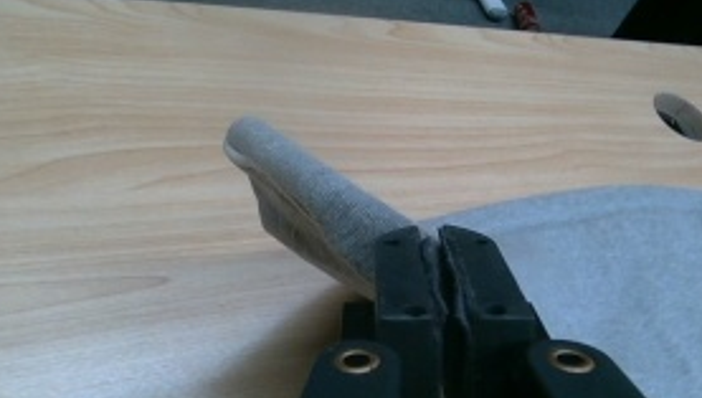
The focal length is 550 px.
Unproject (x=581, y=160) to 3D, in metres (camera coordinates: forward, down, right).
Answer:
(0.341, -0.024, 0.145)

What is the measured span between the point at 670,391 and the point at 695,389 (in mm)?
16

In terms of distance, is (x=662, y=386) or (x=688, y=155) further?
(x=688, y=155)

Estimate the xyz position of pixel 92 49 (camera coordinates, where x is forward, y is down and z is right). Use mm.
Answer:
(288, -75, -130)

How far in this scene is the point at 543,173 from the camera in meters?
0.325

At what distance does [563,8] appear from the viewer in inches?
74.86

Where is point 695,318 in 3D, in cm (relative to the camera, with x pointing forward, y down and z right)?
(27.2, 6.2, 17.9)

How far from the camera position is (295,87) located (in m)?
0.311

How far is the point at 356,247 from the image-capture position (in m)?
0.129

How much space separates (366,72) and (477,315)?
0.274 meters

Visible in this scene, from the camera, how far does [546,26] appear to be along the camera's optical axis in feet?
5.849

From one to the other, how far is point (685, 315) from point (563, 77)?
0.630ft

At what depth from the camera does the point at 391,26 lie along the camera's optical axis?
371mm

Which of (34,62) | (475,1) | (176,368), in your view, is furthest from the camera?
(475,1)

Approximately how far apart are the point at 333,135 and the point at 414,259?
0.675 ft

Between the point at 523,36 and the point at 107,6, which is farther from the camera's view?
the point at 523,36

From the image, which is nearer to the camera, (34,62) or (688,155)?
(34,62)

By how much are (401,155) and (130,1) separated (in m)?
0.173

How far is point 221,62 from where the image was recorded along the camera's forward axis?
30.8 centimetres

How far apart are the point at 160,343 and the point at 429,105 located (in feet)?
0.675

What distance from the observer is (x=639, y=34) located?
1.369 metres

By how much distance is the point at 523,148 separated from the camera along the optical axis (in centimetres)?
33.3

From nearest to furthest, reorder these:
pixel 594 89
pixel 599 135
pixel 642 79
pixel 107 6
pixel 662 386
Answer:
pixel 662 386
pixel 107 6
pixel 599 135
pixel 594 89
pixel 642 79
